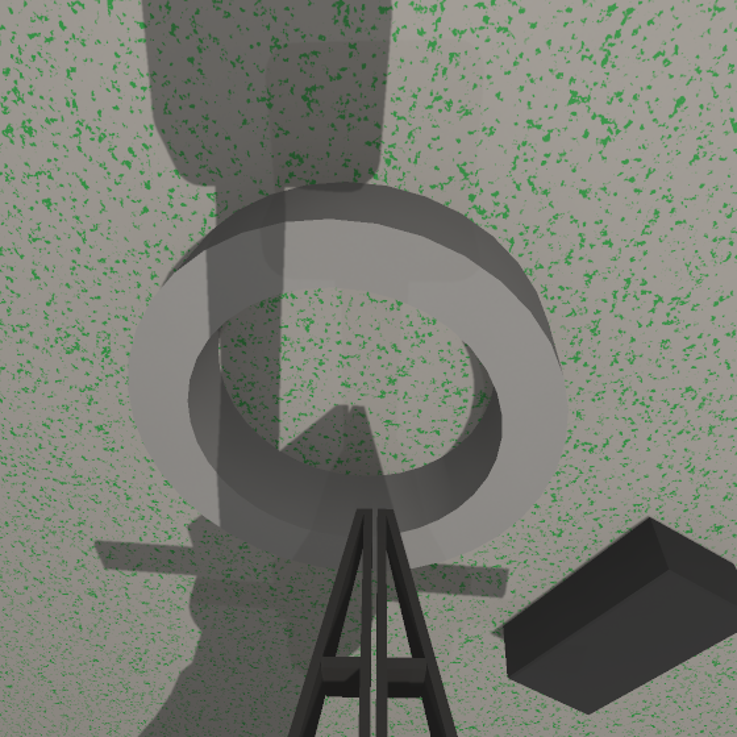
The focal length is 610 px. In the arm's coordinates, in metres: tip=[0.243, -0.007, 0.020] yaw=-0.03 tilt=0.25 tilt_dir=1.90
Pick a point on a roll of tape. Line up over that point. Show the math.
Roll of tape: at (384, 261)
Spot straight below the gripper: (391, 391)
Error right in the picture ~ -0.001 m
Error up in the picture ~ 0.050 m
Picture right, in the arm's axes = (cos(yaw), sin(yaw)) = (cos(-0.03), sin(-0.03)) = (1.000, -0.030)
Picture up, in the arm's axes = (-sin(yaw), cos(yaw)) = (0.030, 1.000)
Move = error right * picture right + error up * picture up = -0.001 * (1.000, -0.030) + 0.050 * (0.030, 1.000) = (0.001, 0.050) m
Goal = tip + move = (0.243, -0.007) + (0.001, 0.050) = (0.244, 0.043) m
Length of the move = sqrt(0.001**2 + 0.050**2) = 0.050 m
Lined up to begin with (within 0.02 m)? 0.050 >= 0.02, so no
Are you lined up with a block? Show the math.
Block: at (623, 619)
Spot straight below the gripper: (391, 391)
Error right in the picture ~ 0.072 m
Error up in the picture ~ -0.063 m
Picture right, in the arm's axes = (cos(yaw), sin(yaw)) = (cos(-0.03), sin(-0.03)) = (1.000, -0.030)
Picture up, in the arm's axes = (-sin(yaw), cos(yaw)) = (0.030, 1.000)
Move = error right * picture right + error up * picture up = 0.072 * (1.000, -0.030) + (-0.063) * (0.030, 1.000) = (0.070, -0.065) m
Goal = tip + move = (0.243, -0.007) + (0.070, -0.065) = (0.313, -0.072) m
Length of the move = sqrt(0.070**2 + (-0.065)**2) = 0.096 m
Lined up (within 0.02 m)? 0.096 >= 0.02, so no
